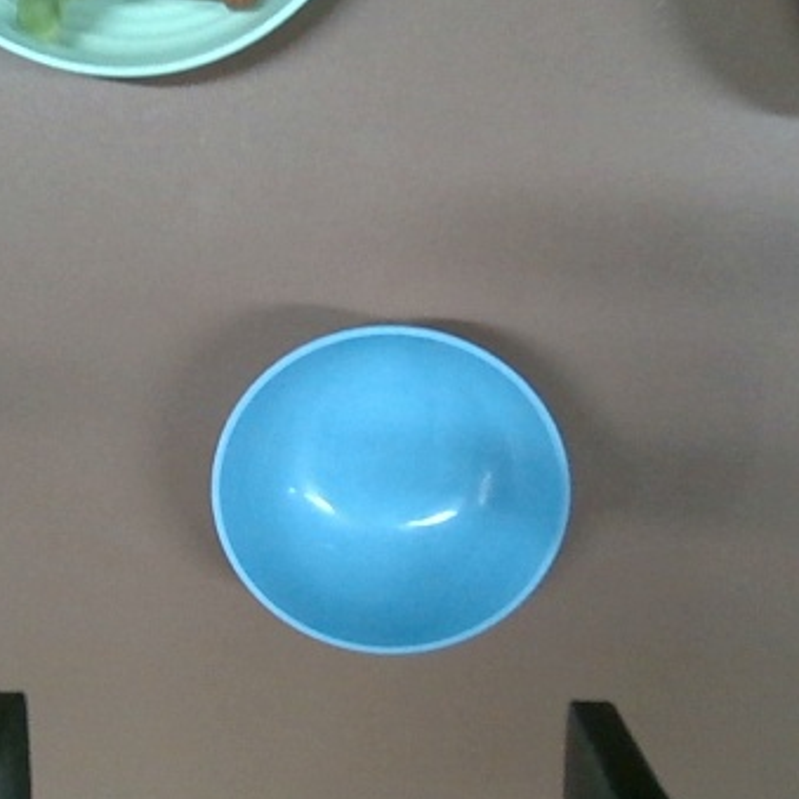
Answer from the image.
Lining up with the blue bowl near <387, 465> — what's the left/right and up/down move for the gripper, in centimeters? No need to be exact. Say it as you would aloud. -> Right two centimetres and up two centimetres.
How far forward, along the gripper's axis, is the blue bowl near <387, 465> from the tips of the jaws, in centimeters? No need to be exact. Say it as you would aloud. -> Twenty-three centimetres.
